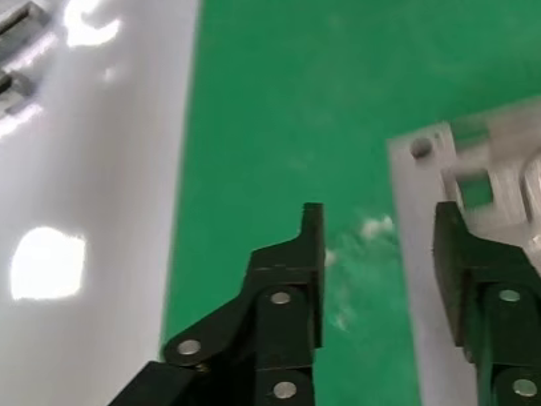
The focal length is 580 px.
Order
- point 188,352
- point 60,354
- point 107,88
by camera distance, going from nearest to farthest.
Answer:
point 188,352 < point 60,354 < point 107,88

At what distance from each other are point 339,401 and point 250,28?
0.20 metres

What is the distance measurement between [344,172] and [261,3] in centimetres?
12.3

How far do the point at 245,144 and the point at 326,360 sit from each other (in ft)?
0.38

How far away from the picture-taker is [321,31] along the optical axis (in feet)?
0.95

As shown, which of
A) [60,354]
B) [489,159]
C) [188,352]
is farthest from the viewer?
[60,354]

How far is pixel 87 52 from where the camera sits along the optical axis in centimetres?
60.5

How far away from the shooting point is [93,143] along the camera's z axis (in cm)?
53.6

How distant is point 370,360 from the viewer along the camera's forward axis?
0.713 ft

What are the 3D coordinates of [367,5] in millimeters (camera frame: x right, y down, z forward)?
(48, -96, 279)

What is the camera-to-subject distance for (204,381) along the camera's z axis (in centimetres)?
10.4

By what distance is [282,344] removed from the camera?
106mm

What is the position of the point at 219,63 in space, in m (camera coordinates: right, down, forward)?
(-0.027, -0.076, 0.322)

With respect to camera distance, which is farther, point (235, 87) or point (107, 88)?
point (107, 88)

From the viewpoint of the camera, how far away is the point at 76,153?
1.784 ft

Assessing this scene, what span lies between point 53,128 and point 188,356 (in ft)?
1.70

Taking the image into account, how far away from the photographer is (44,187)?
21.63 inches

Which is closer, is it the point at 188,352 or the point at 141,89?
the point at 188,352

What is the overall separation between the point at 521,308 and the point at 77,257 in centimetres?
42.8

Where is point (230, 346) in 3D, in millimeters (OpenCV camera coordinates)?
(-7, 27, 110)

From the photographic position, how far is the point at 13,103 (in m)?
0.62

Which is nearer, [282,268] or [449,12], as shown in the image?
[282,268]

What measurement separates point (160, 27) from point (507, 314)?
0.50 metres
